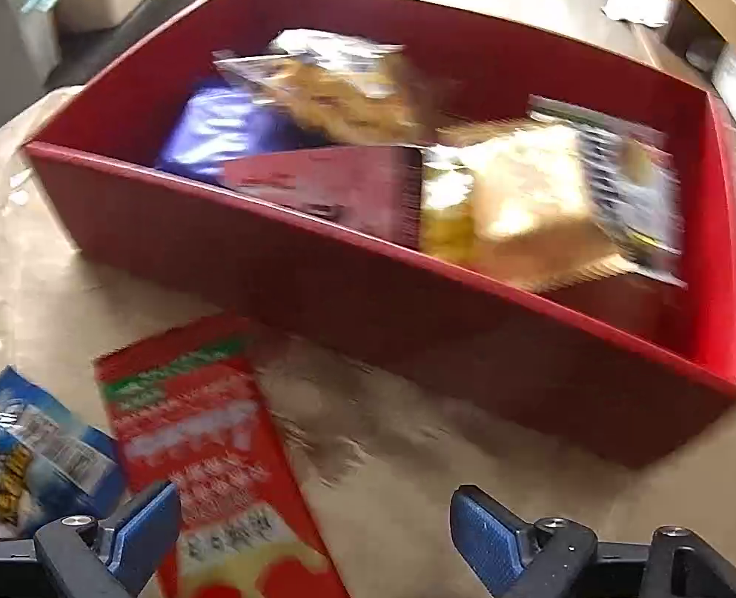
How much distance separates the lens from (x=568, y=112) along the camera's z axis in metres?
0.222

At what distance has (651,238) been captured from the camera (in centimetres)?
18.7

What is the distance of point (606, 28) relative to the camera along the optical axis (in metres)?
1.074

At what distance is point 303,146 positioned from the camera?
23.8cm

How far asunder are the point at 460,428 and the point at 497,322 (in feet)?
0.192

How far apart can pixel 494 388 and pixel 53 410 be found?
0.162 m

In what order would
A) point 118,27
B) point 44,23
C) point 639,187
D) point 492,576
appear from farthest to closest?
point 118,27 → point 44,23 → point 639,187 → point 492,576

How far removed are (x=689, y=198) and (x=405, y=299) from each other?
166mm

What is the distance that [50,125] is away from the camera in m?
0.200

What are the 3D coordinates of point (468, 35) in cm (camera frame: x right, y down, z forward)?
(5.5, -14.2, 26.9)

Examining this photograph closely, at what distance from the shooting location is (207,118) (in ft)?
0.798

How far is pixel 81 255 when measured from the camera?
24.5 centimetres

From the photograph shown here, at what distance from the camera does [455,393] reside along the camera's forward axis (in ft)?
0.661

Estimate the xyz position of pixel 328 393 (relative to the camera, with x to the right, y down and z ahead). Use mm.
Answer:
(-15, 36, 207)

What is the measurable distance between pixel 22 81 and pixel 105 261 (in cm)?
38.0

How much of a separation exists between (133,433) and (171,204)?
0.085m

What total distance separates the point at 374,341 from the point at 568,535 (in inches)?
4.64

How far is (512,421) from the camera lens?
0.202 meters

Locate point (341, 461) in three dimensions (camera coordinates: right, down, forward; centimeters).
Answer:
(-0.9, 5.8, 19.2)

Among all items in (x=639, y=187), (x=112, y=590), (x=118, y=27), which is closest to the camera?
(x=112, y=590)

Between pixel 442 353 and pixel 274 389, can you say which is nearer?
pixel 442 353

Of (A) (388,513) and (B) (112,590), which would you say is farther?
(A) (388,513)

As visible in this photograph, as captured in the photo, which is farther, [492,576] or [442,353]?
[442,353]
